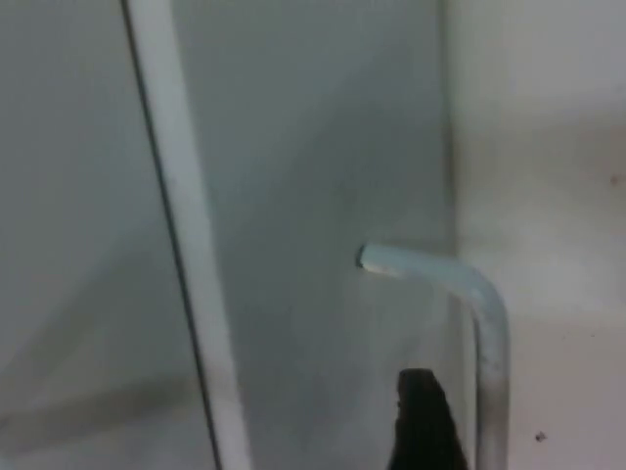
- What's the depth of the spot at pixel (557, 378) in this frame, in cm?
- 16.7 centimetres
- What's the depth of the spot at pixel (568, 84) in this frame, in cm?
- 14.1 centimetres
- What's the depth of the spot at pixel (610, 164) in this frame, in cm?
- 14.0 centimetres
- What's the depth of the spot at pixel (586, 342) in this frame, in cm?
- 15.8 centimetres
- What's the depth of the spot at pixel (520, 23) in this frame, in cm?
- 14.4 centimetres
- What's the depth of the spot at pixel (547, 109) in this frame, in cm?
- 14.6 centimetres
